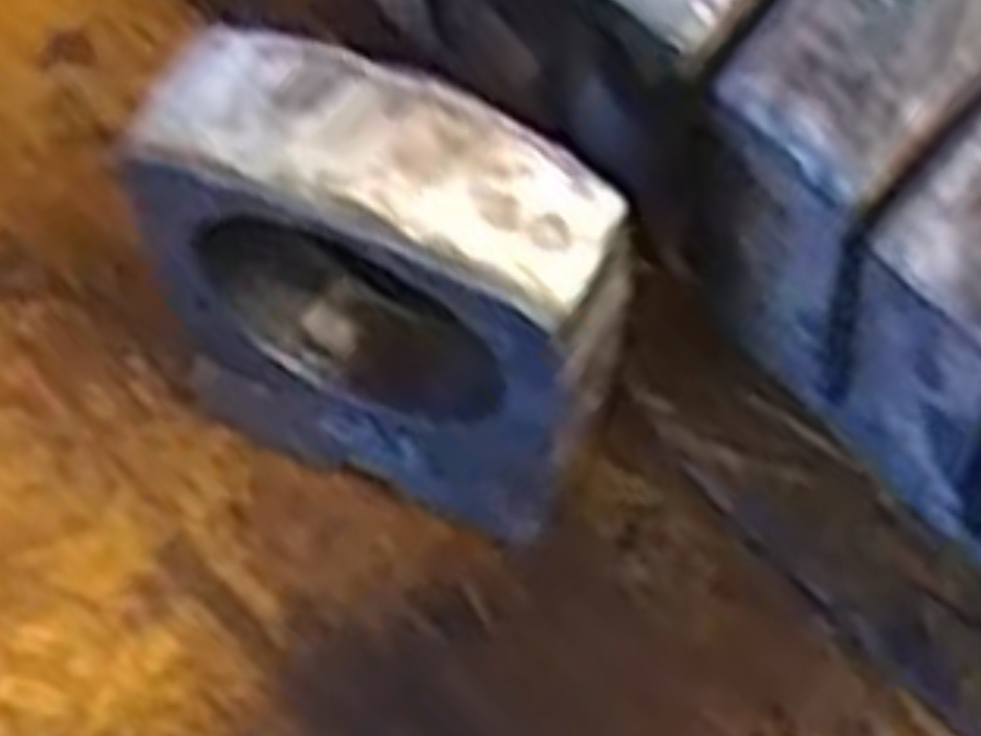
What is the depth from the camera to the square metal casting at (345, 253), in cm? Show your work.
Edge pixels: (119, 164), (616, 369)
True size parallel to the image plane: about 19.2 cm
Size in pixels = sqrt((616 - 119)^2 + (369 - 164)^2) = 538 px
Focal length: about 2170 px
Distance from the camera = focal length * true size / size in pixels = 2170 * 19.2 / 538 = 77.4 cm
